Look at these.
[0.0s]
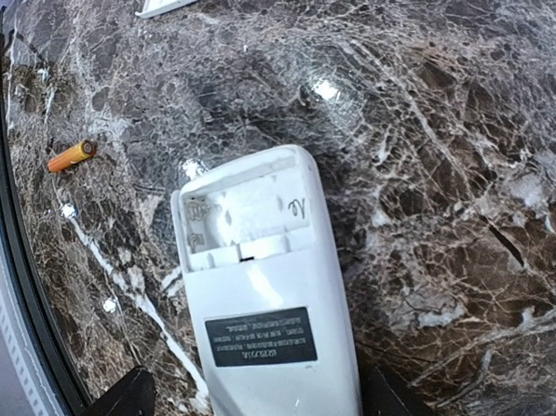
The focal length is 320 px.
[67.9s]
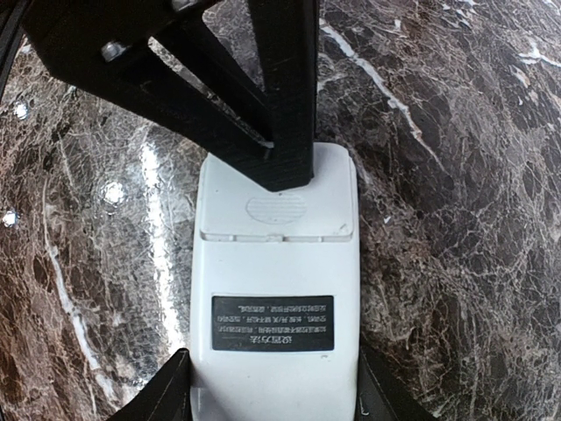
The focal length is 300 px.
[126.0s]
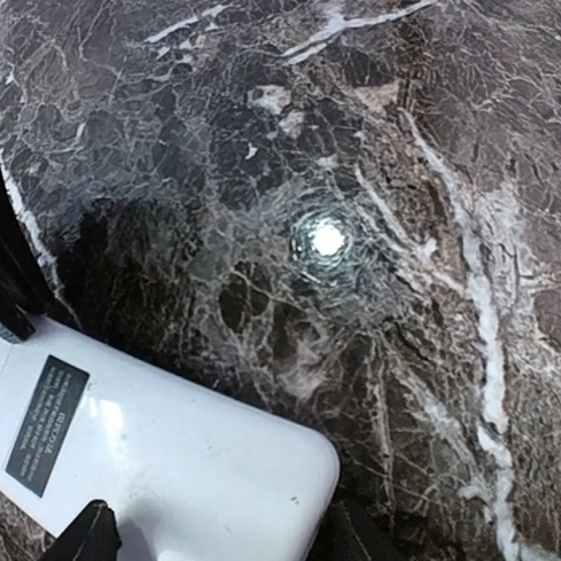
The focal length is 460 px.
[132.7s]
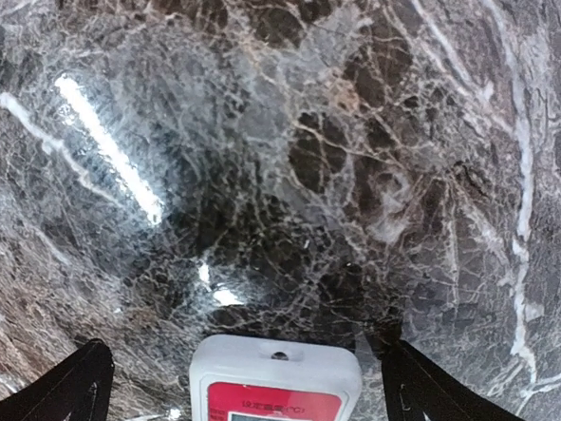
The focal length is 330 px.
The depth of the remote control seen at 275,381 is 8 centimetres.
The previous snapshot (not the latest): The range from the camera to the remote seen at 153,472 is 10 centimetres.
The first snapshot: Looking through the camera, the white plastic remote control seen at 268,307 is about 9 centimetres away.
